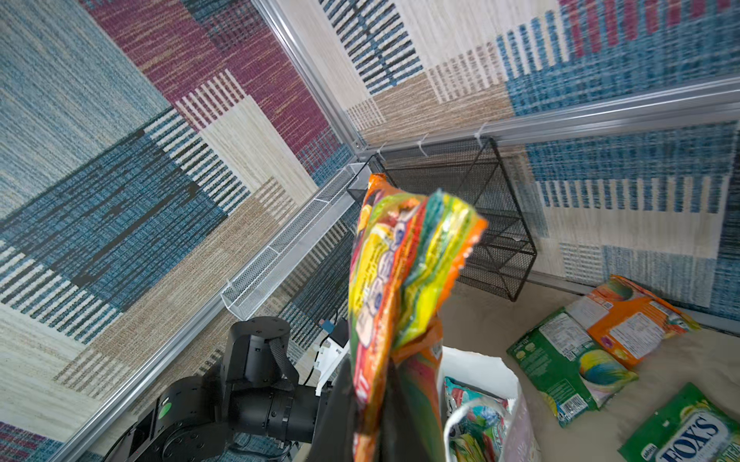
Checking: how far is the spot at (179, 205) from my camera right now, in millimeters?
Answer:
537 mm
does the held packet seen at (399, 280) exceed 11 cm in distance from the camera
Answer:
No
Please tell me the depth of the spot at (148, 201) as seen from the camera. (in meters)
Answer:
0.507 m
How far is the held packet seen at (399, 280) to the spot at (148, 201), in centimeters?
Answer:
61.3 cm
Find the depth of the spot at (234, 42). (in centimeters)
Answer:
56.3 cm
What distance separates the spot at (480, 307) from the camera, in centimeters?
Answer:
64.9 cm
